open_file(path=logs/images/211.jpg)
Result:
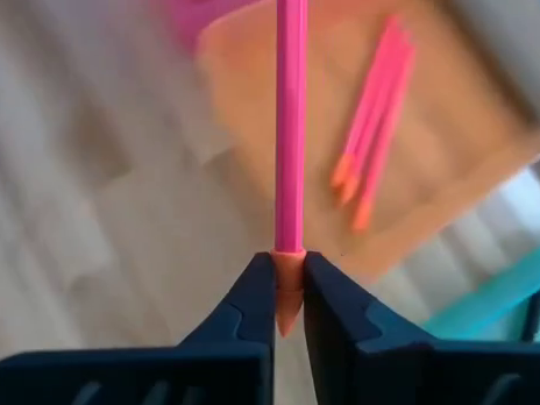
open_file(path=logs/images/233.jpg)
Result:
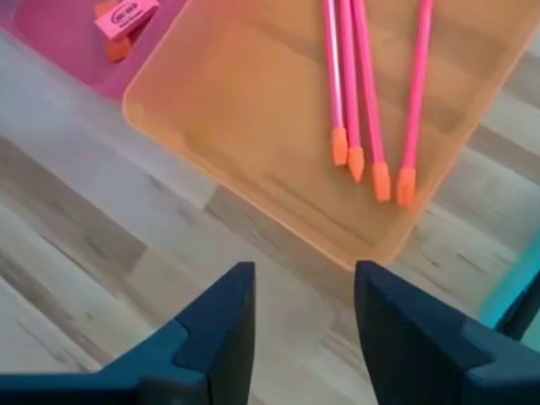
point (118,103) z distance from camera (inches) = 13.9
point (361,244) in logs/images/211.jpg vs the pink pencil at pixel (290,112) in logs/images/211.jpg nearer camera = pink pencil at pixel (290,112) in logs/images/211.jpg
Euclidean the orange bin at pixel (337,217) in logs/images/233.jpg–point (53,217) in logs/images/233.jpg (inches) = 8.6
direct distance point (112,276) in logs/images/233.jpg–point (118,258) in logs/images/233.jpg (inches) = 0.5
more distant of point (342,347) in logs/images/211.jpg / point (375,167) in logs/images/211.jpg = point (375,167) in logs/images/211.jpg
